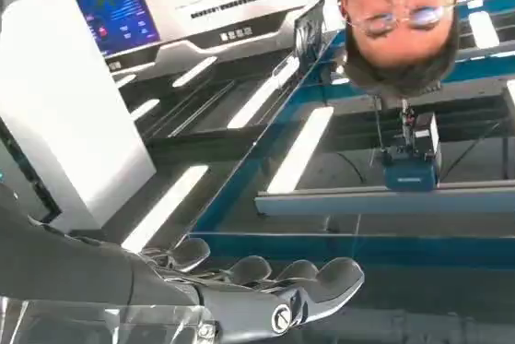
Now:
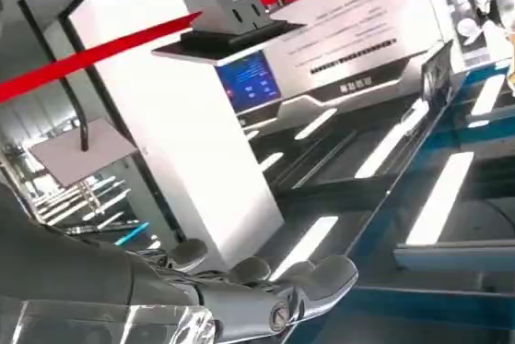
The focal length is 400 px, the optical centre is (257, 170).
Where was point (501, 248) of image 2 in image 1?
[344, 195]
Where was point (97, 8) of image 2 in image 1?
out of view
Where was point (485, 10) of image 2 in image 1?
out of view
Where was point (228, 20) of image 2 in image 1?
out of view
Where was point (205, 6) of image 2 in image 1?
out of view
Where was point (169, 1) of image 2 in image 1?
out of view
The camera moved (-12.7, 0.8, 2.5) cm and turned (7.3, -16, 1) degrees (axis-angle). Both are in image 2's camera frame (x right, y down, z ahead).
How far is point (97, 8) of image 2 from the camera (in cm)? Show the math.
Same point in image 1: out of view, so can't triangulate
Depth by eye ≈ 304.1 cm
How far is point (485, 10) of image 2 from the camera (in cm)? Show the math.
Same point in image 1: out of view, so can't triangulate
Depth by eye ≈ 165.8 cm
